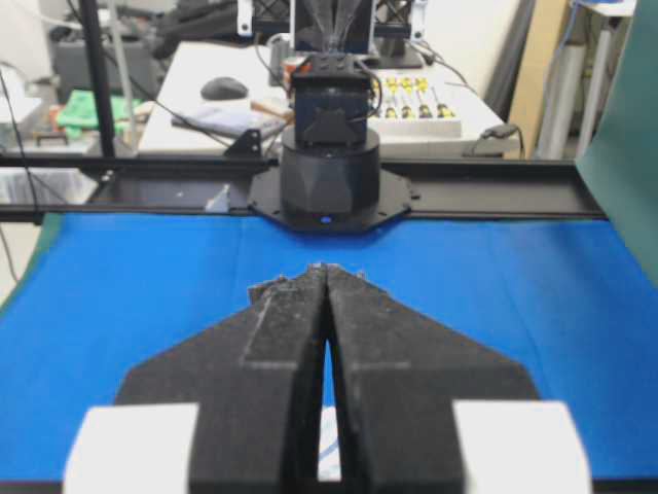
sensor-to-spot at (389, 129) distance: 43 inches
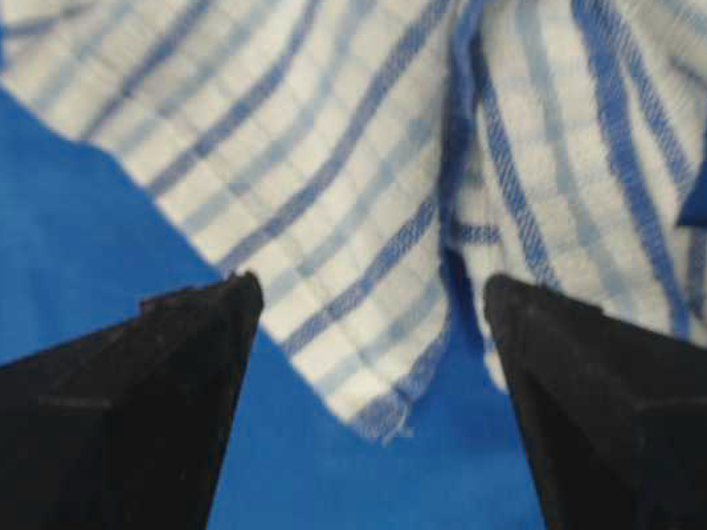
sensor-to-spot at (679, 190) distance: 8 inches
